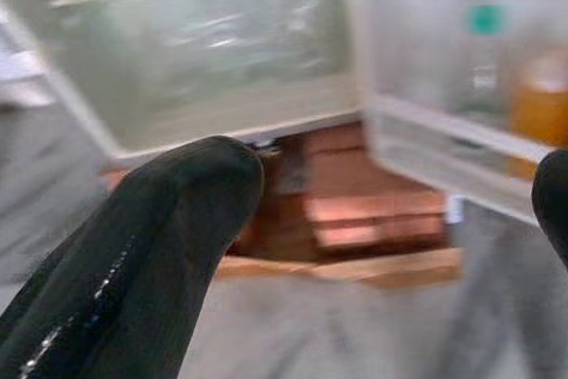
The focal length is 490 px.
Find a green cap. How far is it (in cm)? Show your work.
Pixel: (488, 18)
Endpoints: (470, 20), (503, 20)
Size in the image = 503 - 470 = 33 px
Actual size ~ 3.4 cm
Depth = focal length * actual size / size in the image = 490 * 3.4 / 33 = 50.5 cm
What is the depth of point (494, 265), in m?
0.931
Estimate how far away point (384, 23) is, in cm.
51.4
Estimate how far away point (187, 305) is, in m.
0.076
